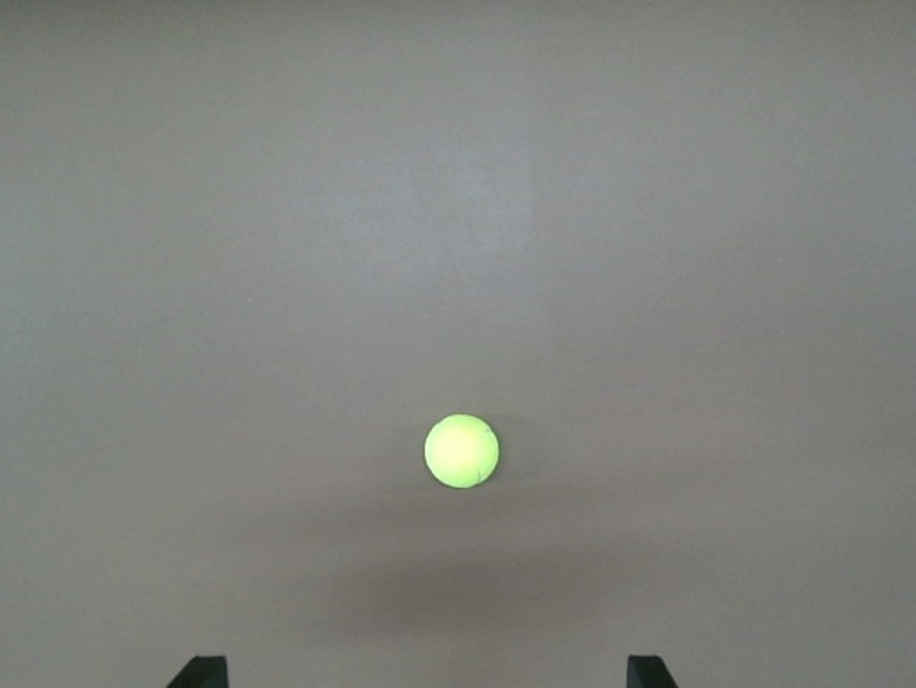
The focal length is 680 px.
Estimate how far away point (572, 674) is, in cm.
67.0
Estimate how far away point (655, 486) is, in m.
0.645
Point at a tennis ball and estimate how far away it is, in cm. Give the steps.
Pixel: (460, 448)
Opposite edges: (425, 451), (498, 451)
Size in the image = 498 − 425 = 73 px
True size ≈ 6.5 cm
Depth = focal length × true size ÷ size in the image = 680 × 6.5 ÷ 73 = 60.5 cm
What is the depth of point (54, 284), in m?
0.620
